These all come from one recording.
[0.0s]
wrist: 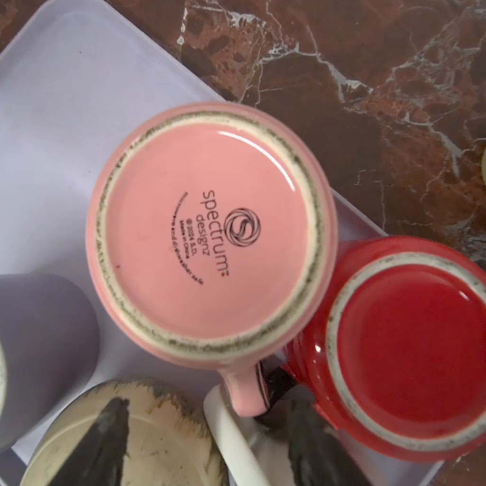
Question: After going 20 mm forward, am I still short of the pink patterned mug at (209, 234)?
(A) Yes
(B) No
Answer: A

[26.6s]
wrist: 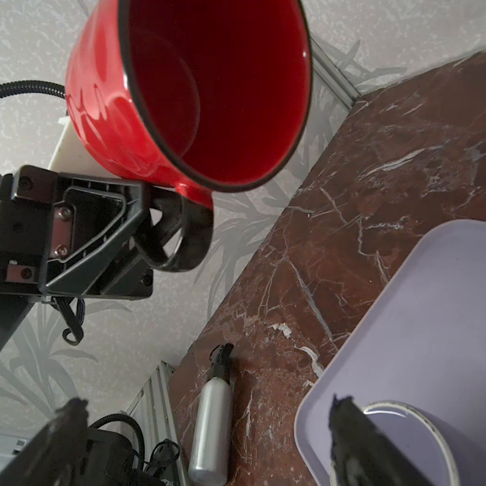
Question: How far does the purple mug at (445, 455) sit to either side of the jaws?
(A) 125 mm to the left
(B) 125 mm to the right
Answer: B

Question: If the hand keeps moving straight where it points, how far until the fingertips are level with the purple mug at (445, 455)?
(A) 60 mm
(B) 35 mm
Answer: B

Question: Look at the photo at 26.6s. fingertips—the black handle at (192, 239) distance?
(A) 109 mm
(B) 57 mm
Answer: B

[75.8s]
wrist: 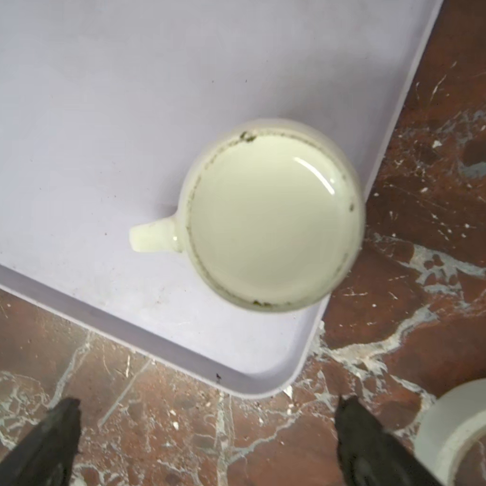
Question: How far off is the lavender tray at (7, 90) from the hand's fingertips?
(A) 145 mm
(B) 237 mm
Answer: B

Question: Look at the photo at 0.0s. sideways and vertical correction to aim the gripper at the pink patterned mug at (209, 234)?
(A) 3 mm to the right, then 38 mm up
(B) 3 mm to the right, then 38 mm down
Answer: A

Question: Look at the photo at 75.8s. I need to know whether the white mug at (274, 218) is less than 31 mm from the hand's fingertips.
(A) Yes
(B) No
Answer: B

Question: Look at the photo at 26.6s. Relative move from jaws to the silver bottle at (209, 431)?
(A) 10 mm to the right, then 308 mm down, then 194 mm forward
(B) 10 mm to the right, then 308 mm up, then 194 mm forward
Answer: A

